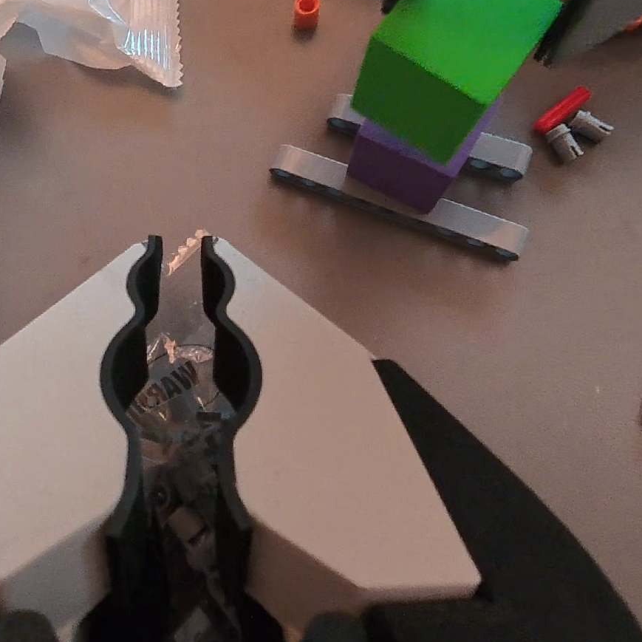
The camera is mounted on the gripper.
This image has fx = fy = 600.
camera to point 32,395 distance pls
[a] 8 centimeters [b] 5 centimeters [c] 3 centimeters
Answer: a
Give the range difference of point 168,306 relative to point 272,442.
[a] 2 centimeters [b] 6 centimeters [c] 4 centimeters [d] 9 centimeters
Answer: d
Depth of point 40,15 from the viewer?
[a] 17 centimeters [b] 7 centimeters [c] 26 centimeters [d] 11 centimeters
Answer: a
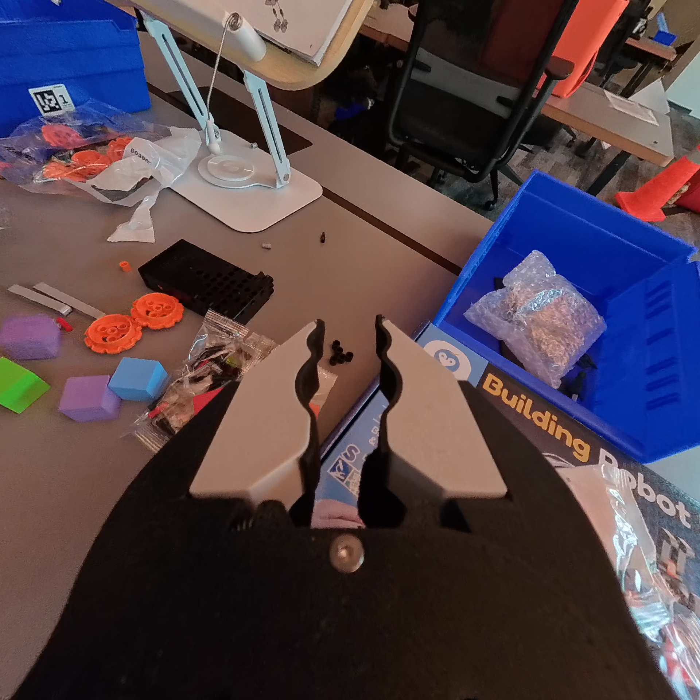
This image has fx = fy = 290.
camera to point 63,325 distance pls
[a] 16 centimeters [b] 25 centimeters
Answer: b
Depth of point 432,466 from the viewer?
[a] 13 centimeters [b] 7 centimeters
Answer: b
